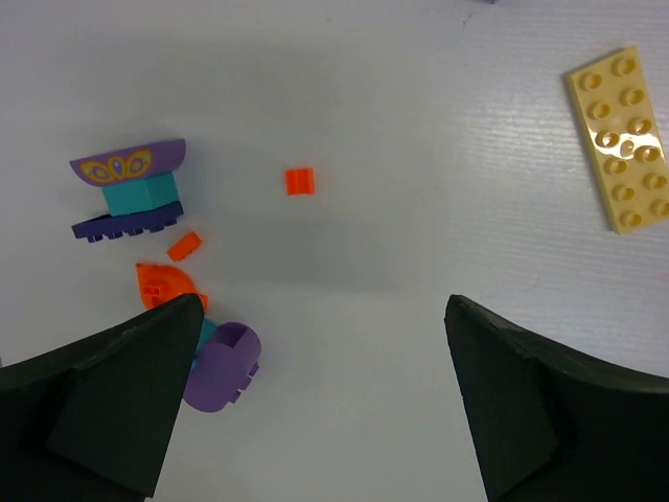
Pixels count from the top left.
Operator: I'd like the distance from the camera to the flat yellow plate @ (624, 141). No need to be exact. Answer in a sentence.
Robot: It's about 22 cm away.
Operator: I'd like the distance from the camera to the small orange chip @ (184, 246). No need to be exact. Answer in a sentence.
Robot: It's about 29 cm away.
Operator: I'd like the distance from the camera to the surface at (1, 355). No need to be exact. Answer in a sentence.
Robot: It's about 36 cm away.
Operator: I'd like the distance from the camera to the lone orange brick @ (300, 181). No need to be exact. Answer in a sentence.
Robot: It's about 26 cm away.
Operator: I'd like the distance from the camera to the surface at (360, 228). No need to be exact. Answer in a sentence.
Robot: It's about 27 cm away.
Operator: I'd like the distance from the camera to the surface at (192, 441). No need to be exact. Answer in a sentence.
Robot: It's about 35 cm away.
